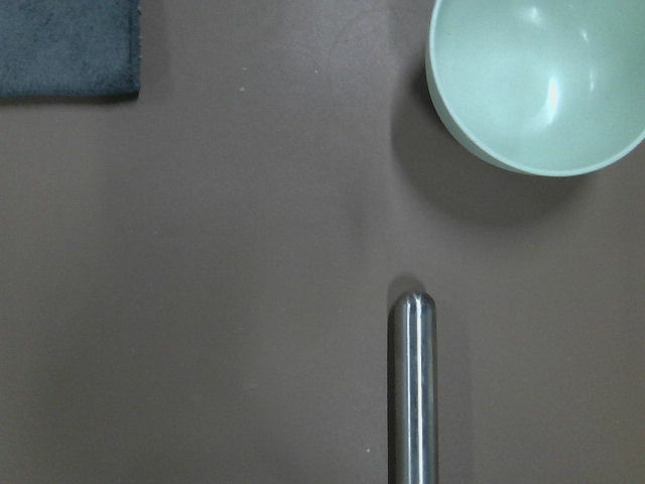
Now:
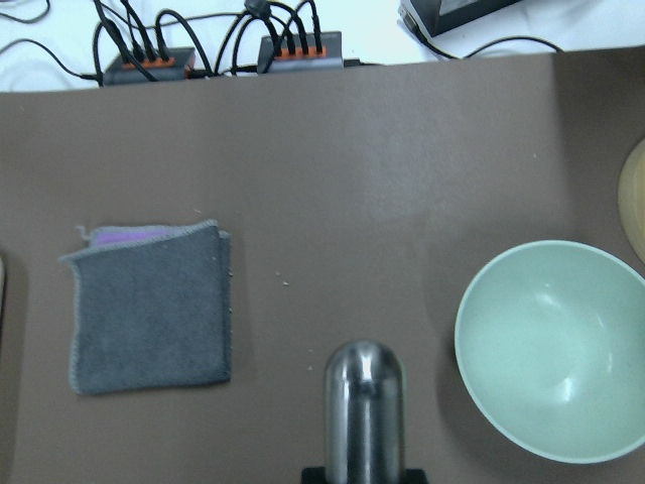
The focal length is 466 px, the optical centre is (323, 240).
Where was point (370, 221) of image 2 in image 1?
out of view
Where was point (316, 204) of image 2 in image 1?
out of view
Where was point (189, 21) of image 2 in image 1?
out of view
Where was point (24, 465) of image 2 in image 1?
out of view
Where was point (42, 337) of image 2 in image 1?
out of view
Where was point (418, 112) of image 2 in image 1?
out of view
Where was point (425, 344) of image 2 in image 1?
[383, 70]
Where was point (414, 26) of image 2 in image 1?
out of view
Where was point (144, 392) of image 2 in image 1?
[22, 106]
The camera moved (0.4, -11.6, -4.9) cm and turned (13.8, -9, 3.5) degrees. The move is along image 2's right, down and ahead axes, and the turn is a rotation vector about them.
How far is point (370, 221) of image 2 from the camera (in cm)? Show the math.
In image 1: out of view, so can't triangulate
Depth by eye: about 37.9 cm
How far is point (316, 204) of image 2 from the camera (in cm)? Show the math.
In image 1: out of view, so can't triangulate
Depth by eye: about 38.7 cm
